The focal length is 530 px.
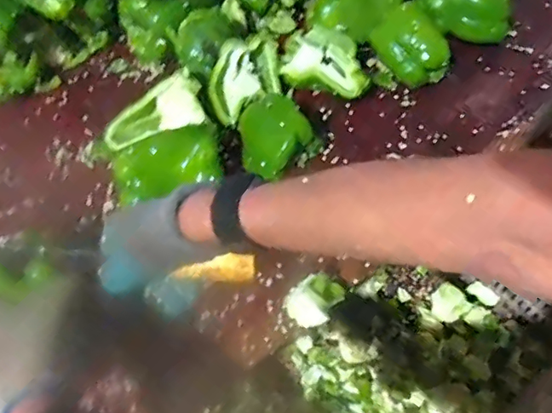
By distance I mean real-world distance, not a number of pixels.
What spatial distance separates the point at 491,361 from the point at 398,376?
0.148m

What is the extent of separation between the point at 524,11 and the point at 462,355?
48.3 cm

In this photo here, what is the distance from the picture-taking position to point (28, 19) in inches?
24.79

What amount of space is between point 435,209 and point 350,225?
50 mm

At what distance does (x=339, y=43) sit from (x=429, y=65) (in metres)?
0.101

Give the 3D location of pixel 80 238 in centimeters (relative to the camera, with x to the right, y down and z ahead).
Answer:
(-20.1, 3.3, 55.5)

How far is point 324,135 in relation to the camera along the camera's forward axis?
591mm

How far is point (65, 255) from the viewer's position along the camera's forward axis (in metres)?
0.444

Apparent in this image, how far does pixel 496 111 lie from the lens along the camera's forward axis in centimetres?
60.0

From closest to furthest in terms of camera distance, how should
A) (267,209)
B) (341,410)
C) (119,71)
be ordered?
(267,209), (119,71), (341,410)

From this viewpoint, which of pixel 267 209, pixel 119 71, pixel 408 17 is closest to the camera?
pixel 267 209

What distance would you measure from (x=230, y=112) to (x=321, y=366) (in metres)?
0.406

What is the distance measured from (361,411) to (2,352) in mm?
486

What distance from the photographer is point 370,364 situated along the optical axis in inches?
29.70

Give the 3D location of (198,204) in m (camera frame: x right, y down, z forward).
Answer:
(-0.052, -0.001, 0.366)

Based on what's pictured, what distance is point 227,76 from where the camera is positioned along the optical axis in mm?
574

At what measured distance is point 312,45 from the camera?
600 millimetres

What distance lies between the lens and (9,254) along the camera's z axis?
0.438m

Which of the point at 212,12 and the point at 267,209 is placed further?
the point at 212,12

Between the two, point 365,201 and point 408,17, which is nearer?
point 365,201

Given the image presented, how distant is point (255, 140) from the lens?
0.561 meters

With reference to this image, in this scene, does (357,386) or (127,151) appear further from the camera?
(357,386)

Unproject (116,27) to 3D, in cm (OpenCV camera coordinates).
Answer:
(-19.2, -21.5, 66.2)
